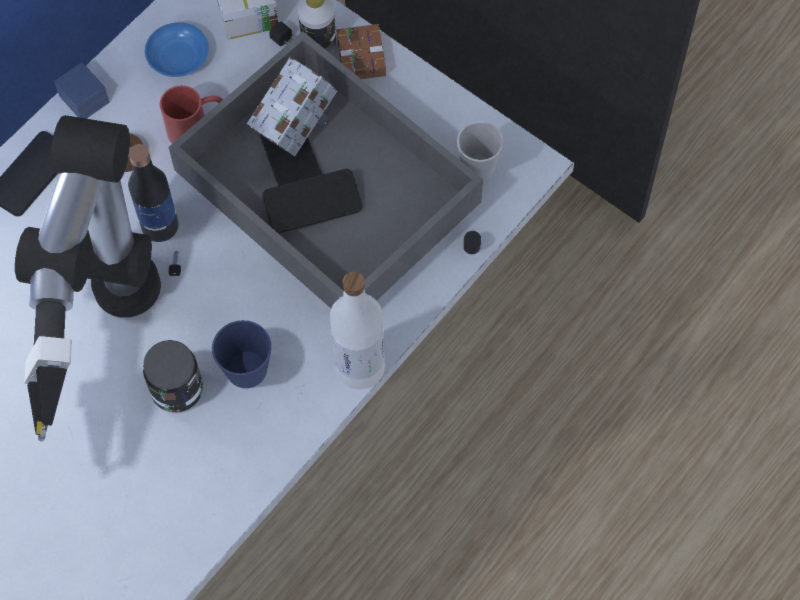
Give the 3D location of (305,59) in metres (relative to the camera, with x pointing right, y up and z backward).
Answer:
(-0.157, 0.399, -2.874)

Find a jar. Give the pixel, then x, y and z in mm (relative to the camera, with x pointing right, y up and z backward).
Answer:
[172,376], at (-334, -112, -2543)

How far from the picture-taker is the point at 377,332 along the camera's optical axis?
8.166ft

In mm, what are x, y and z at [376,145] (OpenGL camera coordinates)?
(-38, 251, -2822)

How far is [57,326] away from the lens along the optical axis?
242.1cm

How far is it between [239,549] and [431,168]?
848 millimetres

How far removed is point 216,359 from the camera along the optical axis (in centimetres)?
257.7

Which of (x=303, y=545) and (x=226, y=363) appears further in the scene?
(x=303, y=545)

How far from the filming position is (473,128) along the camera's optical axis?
2752mm

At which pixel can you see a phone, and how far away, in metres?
(312,200), 2.750 metres

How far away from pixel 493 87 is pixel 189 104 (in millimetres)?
831

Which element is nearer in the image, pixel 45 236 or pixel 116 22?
pixel 45 236

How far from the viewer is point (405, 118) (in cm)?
275.9

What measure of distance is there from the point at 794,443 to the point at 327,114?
111.7cm

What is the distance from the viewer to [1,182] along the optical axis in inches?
109.97

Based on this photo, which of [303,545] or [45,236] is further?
[303,545]

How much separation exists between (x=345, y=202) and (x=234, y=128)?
23.6cm

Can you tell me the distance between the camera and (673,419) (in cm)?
328.8

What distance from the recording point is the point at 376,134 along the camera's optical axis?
283.1 cm
